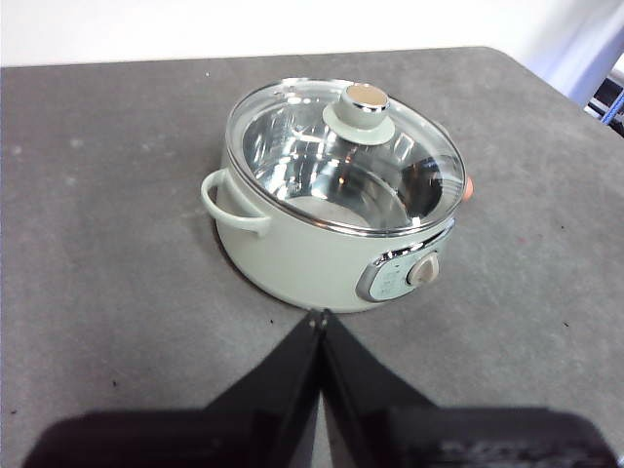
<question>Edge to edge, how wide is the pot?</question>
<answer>Just about 217 mm.</answer>
